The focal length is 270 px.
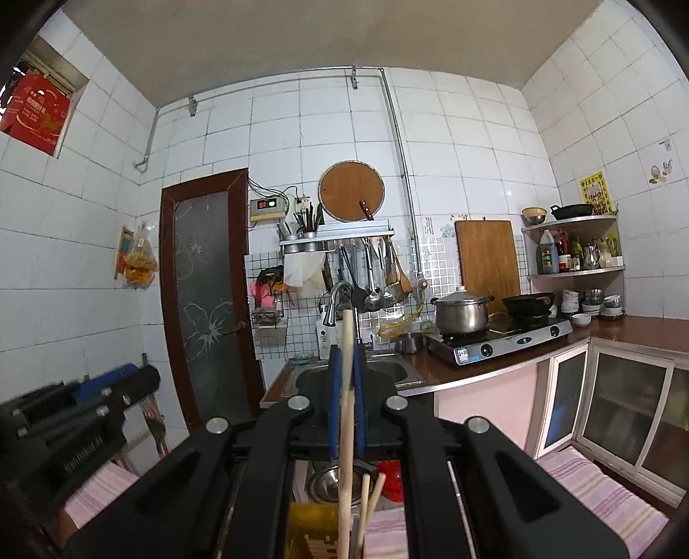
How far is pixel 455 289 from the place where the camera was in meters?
1.44

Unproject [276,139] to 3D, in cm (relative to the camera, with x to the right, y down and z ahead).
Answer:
(-43.3, -89.6, 144.7)

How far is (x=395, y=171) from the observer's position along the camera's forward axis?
1.46 metres

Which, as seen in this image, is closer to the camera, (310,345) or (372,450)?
(372,450)

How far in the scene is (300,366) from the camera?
1250 millimetres

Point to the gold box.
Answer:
[307, 533]

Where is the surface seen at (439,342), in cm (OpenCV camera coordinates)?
(42.0, 27.3, 112.4)

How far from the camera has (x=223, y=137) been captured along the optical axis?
143.9 cm

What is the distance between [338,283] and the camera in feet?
4.25

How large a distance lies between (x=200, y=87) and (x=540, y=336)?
2.62 metres

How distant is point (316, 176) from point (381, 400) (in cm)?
152.6

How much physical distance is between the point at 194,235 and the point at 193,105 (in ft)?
3.42

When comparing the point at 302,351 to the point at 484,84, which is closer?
the point at 302,351

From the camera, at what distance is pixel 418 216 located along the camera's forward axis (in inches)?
57.37

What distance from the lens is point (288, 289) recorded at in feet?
4.40

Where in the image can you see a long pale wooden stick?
(345, 409)

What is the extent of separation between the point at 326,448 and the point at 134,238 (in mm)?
1925

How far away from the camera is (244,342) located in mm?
1425
